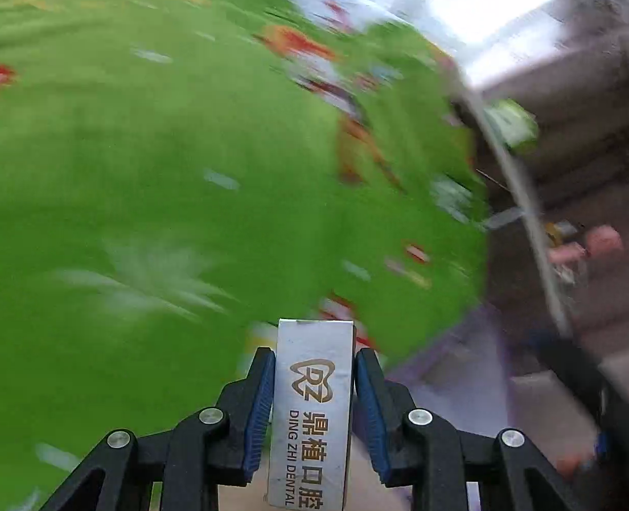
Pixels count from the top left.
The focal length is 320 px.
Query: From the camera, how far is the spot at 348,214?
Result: Approximately 26.4 centimeters.
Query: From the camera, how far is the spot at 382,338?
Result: Approximately 23.8 centimeters.
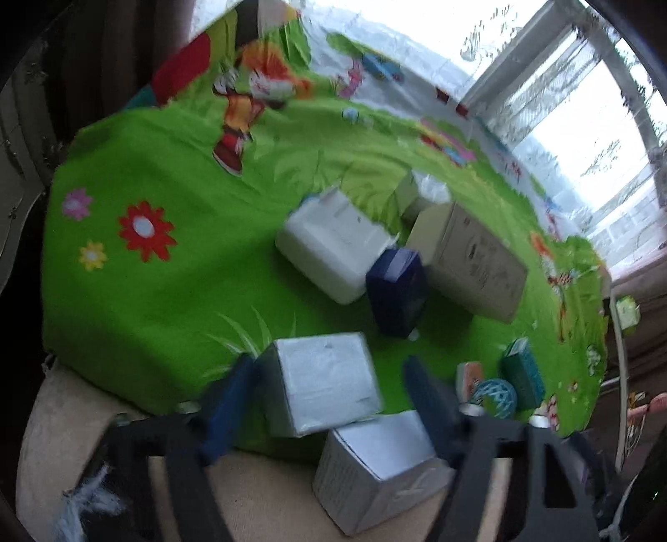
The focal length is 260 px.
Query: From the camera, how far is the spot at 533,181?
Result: Approximately 48.5 centimeters.
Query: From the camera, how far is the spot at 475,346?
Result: Approximately 19.7 centimeters.
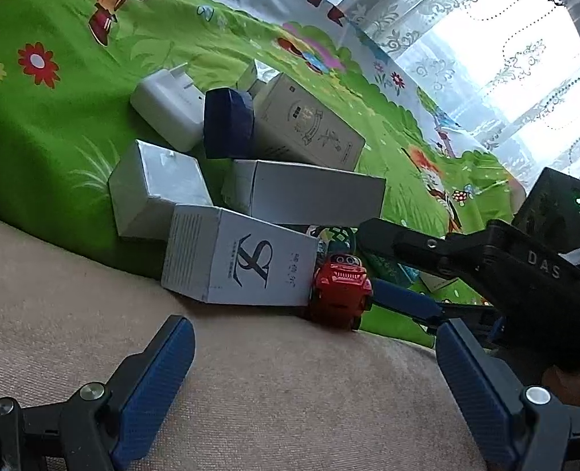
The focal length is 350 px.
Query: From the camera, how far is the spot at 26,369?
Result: Approximately 8.3 centimeters.
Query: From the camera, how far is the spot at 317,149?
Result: Approximately 27.2 centimeters.
